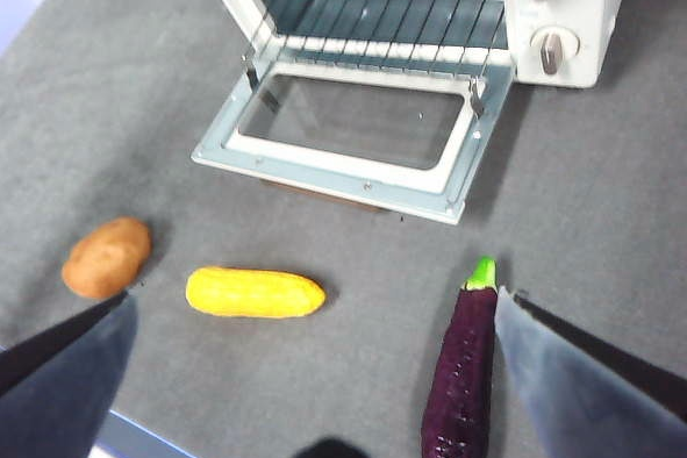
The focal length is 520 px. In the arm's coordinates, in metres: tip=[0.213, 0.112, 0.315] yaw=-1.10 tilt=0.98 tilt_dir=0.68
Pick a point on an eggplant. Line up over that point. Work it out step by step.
Eggplant: pixel (458, 405)
Spot straight below the gripper: (441, 453)
Error right in the image ≈ 0.015 m
Error up in the image ≈ 0.029 m
Image right, in the arm's axes = (cos(yaw), sin(yaw)) = (cos(-1.10), sin(-1.10)) = (0.454, -0.891)
Image up, in the arm's axes = (-sin(yaw), cos(yaw)) = (0.891, 0.454)
Move = error right × image right + error up × image up = 0.015 × (0.454, -0.891) + 0.029 × (0.891, 0.454) = (0.033, 0.000) m
Target = tip + move = (0.213, 0.112) + (0.033, 0.000) = (0.246, 0.112) m
Length of the move = √(0.033² + 0.000²) = 0.033 m
Lined up already (within 0.02 m)? 0.033 ≥ 0.02, so no
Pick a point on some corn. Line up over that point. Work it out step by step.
Corn: pixel (228, 292)
Spot straight below the gripper: (441, 453)
Error right in the image ≈ -0.169 m
Error up in the image ≈ 0.133 m
Image right, in the arm's axes = (cos(yaw), sin(yaw)) = (cos(-1.10), sin(-1.10)) = (0.454, -0.891)
Image up, in the arm's axes = (-sin(yaw), cos(yaw)) = (0.891, 0.454)
Move = error right × image right + error up × image up = -0.169 × (0.454, -0.891) + 0.133 × (0.891, 0.454) = (0.042, 0.211) m
Target = tip + move = (0.213, 0.112) + (0.042, 0.211) = (0.255, 0.323) m
Length of the move = √(0.042² + 0.211²) = 0.215 m
Lined up already (within 0.02 m)? 0.215 ≥ 0.02, so no
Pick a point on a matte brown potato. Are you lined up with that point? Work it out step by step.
Matte brown potato: pixel (104, 263)
Spot straight below the gripper: (441, 453)
Error right in the image ≈ -0.304 m
Error up in the image ≈ 0.178 m
Image right, in the arm's axes = (cos(yaw), sin(yaw)) = (cos(-1.10), sin(-1.10)) = (0.454, -0.891)
Image up, in the arm's axes = (-sin(yaw), cos(yaw)) = (0.891, 0.454)
Move = error right × image right + error up × image up = -0.304 × (0.454, -0.891) + 0.178 × (0.891, 0.454) = (0.021, 0.352) m
Target = tip + move = (0.213, 0.112) + (0.021, 0.352) = (0.234, 0.464) m
Length of the move = √(0.021² + 0.352²) = 0.353 m
Lined up (within 0.02 m)? 0.353 ≥ 0.02, so no
